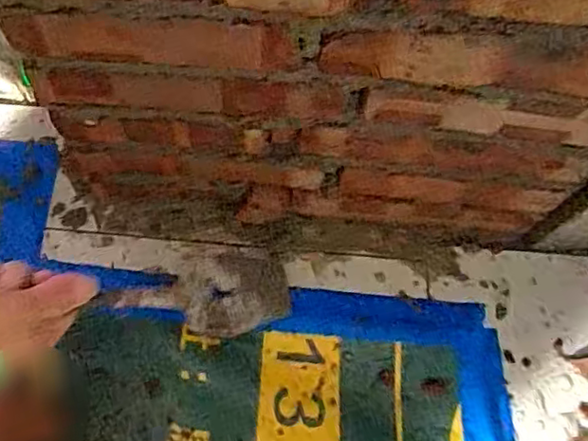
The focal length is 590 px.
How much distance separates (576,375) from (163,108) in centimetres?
40.7

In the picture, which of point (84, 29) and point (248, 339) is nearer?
point (84, 29)

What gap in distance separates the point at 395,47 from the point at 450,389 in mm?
312

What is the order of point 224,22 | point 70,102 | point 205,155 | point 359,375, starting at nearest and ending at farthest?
1. point 224,22
2. point 70,102
3. point 205,155
4. point 359,375

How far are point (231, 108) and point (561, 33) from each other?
0.663 feet

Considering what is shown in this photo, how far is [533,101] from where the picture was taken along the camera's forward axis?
379 mm

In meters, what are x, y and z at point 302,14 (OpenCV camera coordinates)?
(0.004, -0.111, 0.310)

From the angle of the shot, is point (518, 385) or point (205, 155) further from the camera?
point (518, 385)

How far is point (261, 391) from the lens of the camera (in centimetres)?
51.9

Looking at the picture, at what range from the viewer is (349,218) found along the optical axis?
0.571 m

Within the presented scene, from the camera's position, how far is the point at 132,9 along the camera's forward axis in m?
0.309

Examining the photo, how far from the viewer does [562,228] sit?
54.3cm

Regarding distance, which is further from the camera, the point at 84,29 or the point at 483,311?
the point at 483,311

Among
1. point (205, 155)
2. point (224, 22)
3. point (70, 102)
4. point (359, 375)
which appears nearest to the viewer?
point (224, 22)

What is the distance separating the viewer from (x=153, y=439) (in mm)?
505

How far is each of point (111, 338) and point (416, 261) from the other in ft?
0.945

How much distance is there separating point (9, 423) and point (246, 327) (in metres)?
0.200

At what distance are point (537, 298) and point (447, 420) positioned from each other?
13.9cm

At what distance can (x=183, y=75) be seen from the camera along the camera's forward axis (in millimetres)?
366

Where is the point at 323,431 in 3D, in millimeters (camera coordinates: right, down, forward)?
(20, 166, 511)

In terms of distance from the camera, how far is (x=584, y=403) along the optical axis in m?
0.542

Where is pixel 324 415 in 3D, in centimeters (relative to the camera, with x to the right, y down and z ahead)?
(2.2, 15.6, 51.6)

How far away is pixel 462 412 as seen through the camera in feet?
1.734
